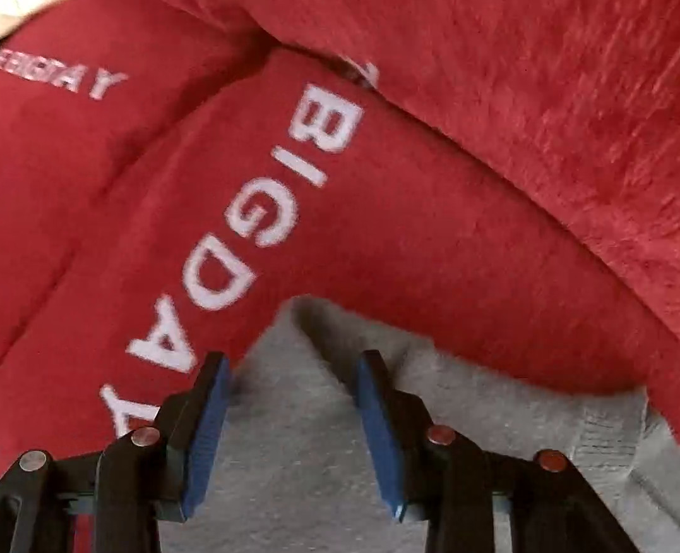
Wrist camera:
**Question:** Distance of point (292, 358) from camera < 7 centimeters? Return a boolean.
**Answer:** False

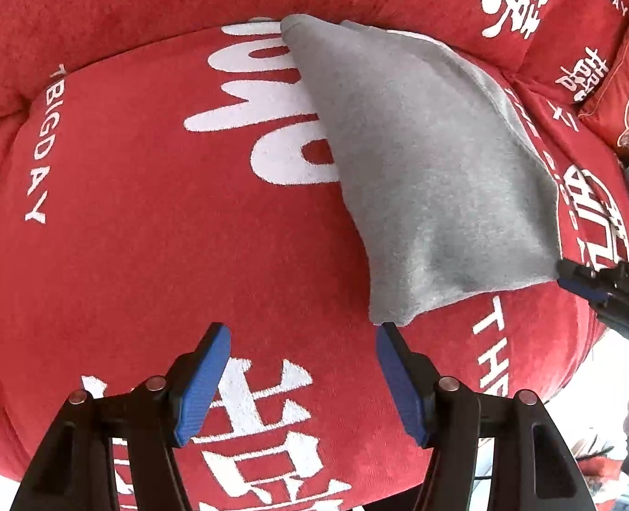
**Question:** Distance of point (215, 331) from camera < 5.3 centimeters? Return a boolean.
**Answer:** False

